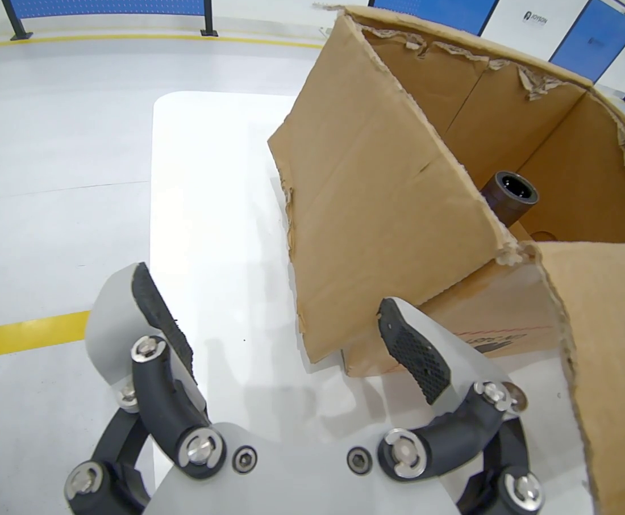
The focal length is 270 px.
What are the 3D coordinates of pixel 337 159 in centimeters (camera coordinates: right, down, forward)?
(1.6, -6.3, 18.0)

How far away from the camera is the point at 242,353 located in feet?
0.65

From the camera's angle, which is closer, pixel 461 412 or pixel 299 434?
pixel 461 412

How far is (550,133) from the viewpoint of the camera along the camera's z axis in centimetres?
29.7

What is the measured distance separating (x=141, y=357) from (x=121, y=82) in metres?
2.19

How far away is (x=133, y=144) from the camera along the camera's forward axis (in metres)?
1.29

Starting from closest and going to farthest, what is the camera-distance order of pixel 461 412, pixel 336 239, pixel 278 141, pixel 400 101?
pixel 461 412, pixel 400 101, pixel 336 239, pixel 278 141

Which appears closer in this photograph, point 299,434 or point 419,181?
point 419,181

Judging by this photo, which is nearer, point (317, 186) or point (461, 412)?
point (461, 412)

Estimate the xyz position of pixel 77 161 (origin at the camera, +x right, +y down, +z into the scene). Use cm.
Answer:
(-106.1, -43.8, 115.7)

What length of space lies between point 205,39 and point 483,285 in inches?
114.63

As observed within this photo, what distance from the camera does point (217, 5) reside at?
218.8 cm

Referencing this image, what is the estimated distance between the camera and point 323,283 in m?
0.18

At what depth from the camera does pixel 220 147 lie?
0.33 metres

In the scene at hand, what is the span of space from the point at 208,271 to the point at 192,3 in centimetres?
292.4

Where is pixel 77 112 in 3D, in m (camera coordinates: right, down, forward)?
(-1.244, -0.774, 1.350)

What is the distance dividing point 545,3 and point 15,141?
16.323 feet

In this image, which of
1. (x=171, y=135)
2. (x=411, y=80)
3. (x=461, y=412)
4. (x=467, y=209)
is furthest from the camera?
(x=171, y=135)

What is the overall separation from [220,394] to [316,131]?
0.672ft

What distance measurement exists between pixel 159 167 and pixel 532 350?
417mm

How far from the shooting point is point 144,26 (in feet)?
6.93

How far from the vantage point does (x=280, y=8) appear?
7.724 ft

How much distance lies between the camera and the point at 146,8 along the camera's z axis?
2.03 meters
